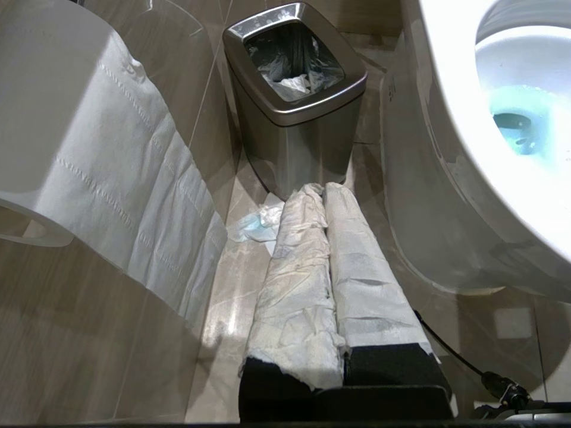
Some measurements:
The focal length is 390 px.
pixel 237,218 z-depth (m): 0.806
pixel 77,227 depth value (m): 0.171
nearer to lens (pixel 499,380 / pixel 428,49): pixel 428,49
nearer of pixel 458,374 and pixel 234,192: pixel 458,374
